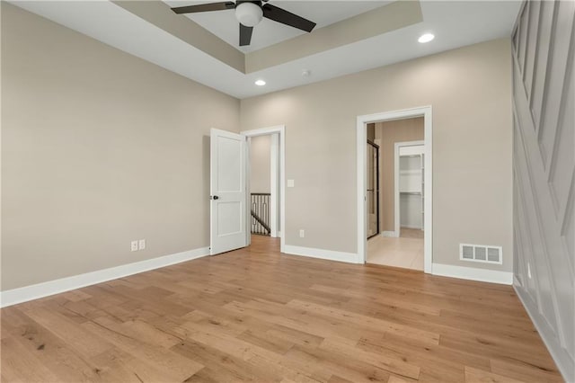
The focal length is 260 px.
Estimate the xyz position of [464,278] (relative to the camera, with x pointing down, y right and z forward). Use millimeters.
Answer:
(1024, 2095, 3123)

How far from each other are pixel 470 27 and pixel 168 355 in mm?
3991

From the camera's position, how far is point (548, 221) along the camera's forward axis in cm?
171

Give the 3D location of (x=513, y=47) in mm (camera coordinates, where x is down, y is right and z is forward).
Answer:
(-1563, 2450, 2867)

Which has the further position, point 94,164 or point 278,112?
point 278,112

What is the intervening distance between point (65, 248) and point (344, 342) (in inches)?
116

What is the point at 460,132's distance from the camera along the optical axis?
10.5ft

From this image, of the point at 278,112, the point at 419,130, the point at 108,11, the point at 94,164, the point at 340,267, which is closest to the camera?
the point at 108,11

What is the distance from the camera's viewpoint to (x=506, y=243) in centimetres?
295

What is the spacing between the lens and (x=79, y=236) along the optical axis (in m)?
2.90

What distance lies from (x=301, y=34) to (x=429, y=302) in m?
3.42

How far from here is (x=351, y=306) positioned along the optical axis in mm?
2391

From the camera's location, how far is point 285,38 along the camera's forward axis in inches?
140

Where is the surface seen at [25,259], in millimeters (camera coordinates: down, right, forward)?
(647, -2499, 2523)

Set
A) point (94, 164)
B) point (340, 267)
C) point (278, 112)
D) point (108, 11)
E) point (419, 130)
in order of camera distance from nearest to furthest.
point (108, 11)
point (94, 164)
point (340, 267)
point (278, 112)
point (419, 130)

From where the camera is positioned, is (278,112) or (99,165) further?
(278,112)

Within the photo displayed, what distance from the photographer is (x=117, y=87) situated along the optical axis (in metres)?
3.24

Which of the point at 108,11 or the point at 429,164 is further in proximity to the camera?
the point at 429,164

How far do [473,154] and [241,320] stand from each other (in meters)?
3.12

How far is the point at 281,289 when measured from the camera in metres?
2.81

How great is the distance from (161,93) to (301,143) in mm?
2193

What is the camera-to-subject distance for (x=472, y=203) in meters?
3.13

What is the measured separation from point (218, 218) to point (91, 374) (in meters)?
2.96
